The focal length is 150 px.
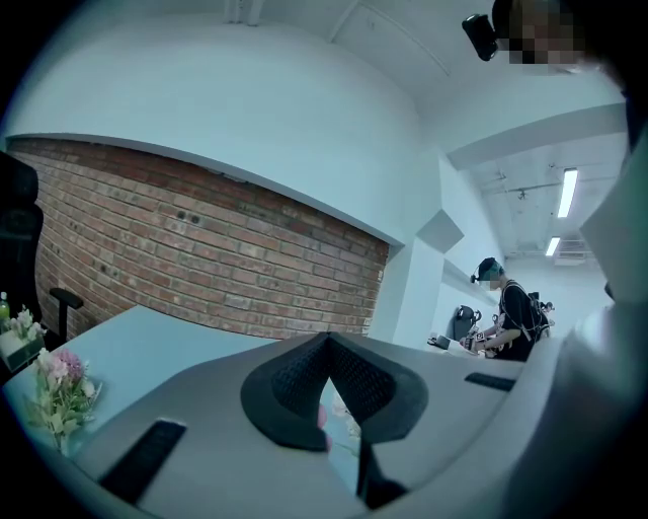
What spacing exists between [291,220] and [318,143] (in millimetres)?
387

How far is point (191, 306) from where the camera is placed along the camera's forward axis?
514 mm

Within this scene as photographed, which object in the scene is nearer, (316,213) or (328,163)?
(328,163)

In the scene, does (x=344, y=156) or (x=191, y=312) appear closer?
(x=191, y=312)

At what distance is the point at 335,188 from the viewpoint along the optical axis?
2.134ft

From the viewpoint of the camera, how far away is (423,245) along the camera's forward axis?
33.32 inches

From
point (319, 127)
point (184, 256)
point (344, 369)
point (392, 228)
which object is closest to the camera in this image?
point (344, 369)

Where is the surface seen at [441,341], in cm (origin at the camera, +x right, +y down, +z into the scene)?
(106.0, 76.5, 110.7)

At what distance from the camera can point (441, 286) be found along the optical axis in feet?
4.281

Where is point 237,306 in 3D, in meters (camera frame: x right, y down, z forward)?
(-0.391, 0.214, 0.601)

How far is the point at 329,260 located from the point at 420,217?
586 millimetres

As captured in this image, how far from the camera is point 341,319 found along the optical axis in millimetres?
824

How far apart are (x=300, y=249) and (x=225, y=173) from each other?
501 millimetres

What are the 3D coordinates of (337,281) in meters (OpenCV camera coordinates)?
(0.060, 0.126, 0.813)

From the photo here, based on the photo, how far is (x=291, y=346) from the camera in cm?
8.7

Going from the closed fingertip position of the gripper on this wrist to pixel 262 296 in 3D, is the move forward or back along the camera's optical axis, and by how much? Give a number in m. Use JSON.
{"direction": "forward", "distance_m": 0.541}

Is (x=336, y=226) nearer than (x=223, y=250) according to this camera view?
No

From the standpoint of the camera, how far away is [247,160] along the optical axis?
0.491 metres

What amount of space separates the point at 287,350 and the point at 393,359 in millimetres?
59

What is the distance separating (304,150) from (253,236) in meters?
0.440

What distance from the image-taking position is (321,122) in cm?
61.6

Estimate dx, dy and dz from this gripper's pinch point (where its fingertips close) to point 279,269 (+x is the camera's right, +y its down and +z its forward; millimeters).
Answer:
(-221, -2, 575)

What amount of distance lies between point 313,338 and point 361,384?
0.044 metres

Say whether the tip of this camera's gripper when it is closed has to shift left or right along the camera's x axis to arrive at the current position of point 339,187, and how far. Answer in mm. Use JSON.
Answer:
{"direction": "right", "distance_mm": 52}

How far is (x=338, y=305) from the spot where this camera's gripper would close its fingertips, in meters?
0.738

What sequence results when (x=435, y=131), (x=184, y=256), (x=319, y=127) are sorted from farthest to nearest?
(x=435, y=131), (x=319, y=127), (x=184, y=256)

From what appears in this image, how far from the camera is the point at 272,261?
2.204 feet
